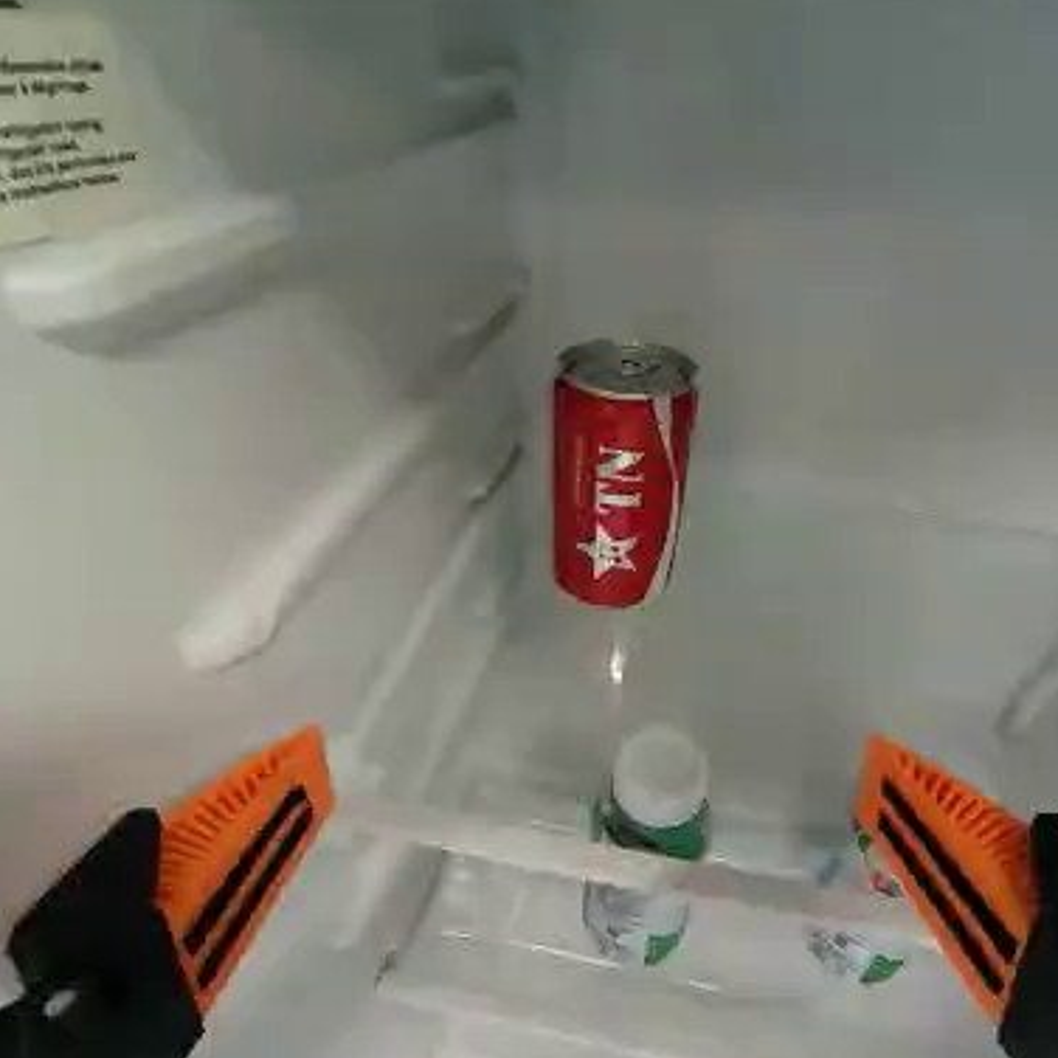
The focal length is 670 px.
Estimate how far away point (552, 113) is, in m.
0.319
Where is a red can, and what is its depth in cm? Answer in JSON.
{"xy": [623, 395], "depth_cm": 24.2}
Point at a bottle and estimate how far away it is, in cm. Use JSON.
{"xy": [654, 808], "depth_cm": 27.6}
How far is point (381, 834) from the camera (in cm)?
22.0
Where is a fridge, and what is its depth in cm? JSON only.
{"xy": [147, 249], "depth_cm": 13.0}
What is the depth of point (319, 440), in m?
0.206
